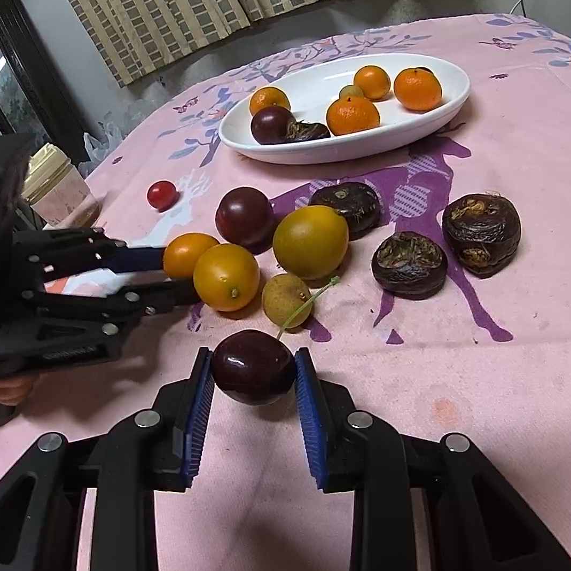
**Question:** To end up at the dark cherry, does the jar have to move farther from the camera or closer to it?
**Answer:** Closer.

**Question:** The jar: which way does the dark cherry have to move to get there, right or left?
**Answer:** Left.

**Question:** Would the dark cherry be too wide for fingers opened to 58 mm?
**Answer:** No.

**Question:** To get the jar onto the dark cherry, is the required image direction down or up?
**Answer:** Down.

